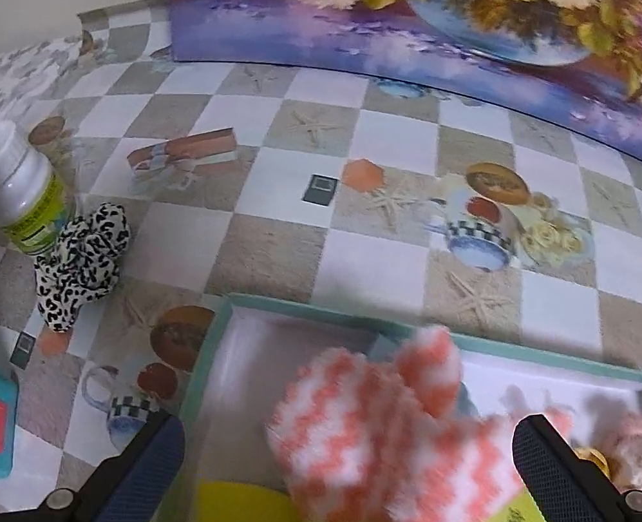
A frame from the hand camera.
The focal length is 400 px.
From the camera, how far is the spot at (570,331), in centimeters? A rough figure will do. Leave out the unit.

22

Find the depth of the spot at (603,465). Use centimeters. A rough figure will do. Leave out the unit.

16

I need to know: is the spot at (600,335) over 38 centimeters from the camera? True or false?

false

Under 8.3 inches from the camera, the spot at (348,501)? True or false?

true

